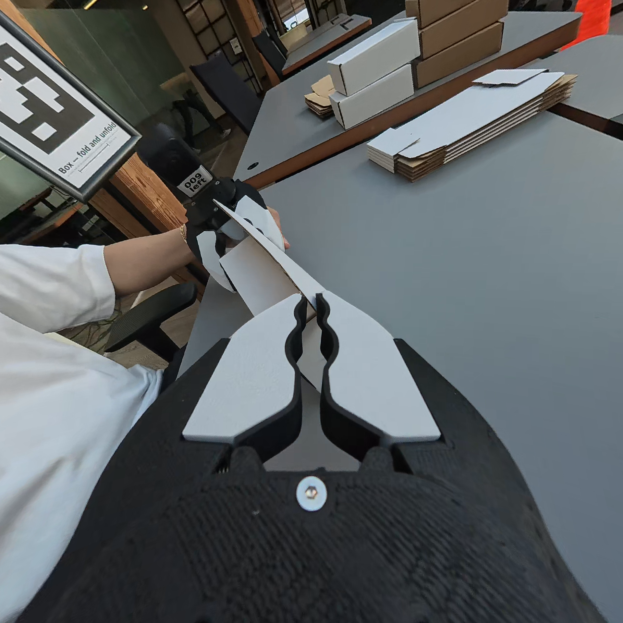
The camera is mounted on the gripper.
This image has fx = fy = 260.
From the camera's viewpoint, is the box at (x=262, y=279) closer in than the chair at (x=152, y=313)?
Yes

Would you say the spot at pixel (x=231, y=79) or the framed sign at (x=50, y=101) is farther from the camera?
The spot at pixel (x=231, y=79)

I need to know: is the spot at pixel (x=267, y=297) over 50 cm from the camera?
No

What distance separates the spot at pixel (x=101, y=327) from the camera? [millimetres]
About 2217 mm

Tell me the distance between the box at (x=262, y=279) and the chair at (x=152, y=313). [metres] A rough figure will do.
About 0.43 m

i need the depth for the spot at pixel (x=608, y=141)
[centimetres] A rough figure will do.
About 30 cm

